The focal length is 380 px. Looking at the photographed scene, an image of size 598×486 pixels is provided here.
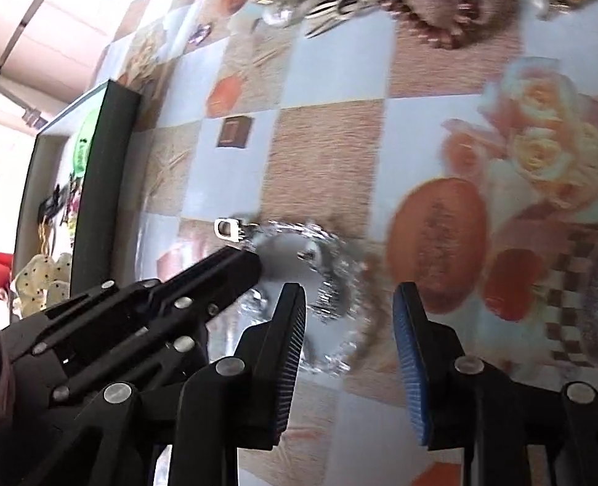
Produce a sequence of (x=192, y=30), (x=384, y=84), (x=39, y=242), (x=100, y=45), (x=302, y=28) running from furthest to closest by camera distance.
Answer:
1. (x=100, y=45)
2. (x=39, y=242)
3. (x=192, y=30)
4. (x=302, y=28)
5. (x=384, y=84)

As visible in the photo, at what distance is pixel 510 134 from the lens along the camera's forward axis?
0.408 feet

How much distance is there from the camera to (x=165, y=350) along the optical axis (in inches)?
4.86

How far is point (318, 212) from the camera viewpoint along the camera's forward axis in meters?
0.171

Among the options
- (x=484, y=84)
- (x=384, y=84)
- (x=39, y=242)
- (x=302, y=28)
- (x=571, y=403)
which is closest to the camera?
(x=571, y=403)

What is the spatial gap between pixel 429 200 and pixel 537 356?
73 millimetres

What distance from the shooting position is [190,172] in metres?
0.230

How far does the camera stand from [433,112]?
0.145 m

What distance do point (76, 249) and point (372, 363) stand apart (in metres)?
0.227

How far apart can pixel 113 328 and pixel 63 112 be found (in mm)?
303

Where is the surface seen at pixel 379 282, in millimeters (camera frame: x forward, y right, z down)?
(149, 32, 16)

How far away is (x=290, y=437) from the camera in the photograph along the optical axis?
0.534ft

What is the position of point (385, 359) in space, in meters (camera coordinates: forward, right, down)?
(0.143, 0.033, 0.047)

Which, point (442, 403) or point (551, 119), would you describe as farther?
point (551, 119)

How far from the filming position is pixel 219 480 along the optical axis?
53 mm

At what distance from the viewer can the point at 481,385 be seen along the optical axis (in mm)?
70

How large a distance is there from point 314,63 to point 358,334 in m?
0.139

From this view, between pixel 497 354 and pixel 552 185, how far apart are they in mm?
64

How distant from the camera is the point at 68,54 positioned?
101.6cm

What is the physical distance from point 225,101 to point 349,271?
13.7 centimetres

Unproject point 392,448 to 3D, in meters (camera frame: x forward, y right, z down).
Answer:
(0.135, 0.035, 0.085)

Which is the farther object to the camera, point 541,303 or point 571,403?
point 541,303
